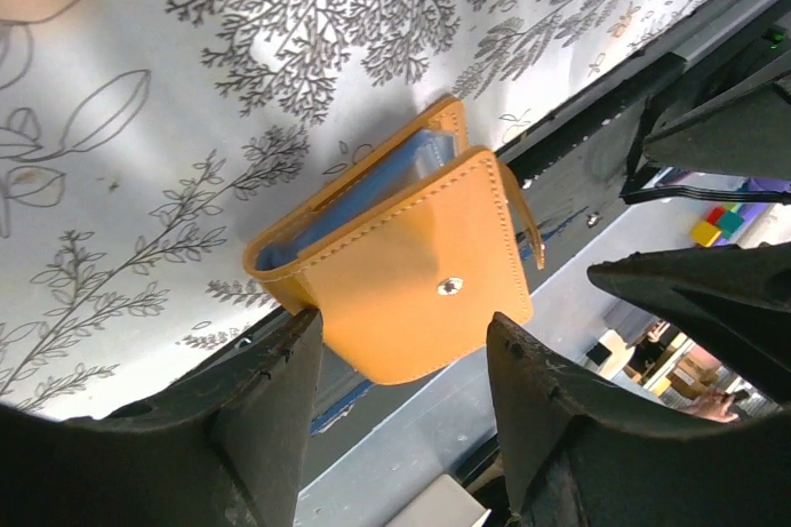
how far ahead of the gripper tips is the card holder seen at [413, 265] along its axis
1.3 cm
